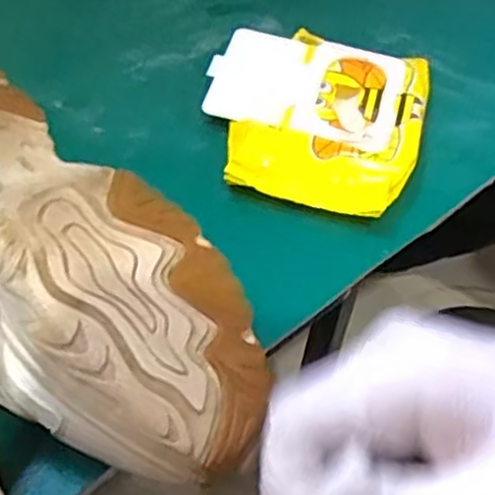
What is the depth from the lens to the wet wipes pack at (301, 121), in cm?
45.8
